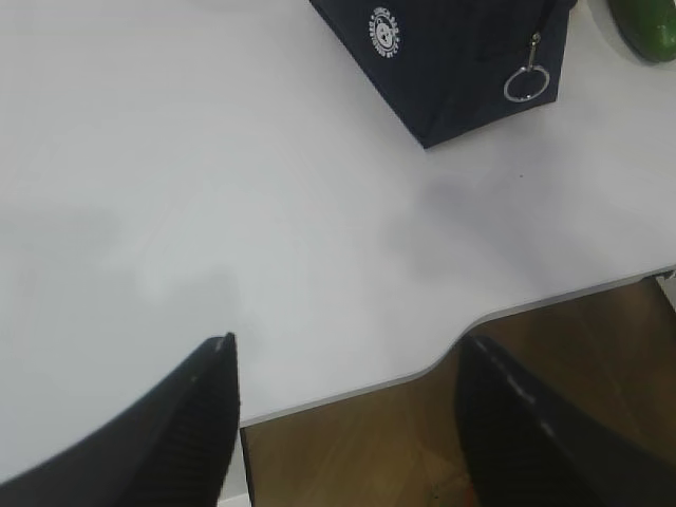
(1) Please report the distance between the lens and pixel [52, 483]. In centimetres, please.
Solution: 6.6 cm.
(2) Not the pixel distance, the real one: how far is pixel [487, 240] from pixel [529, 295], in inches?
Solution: 1.9 in.
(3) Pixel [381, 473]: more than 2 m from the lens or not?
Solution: No.
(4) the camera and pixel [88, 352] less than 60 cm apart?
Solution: Yes.
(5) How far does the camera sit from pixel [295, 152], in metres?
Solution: 0.412 m.
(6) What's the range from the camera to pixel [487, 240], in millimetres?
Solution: 367 mm.
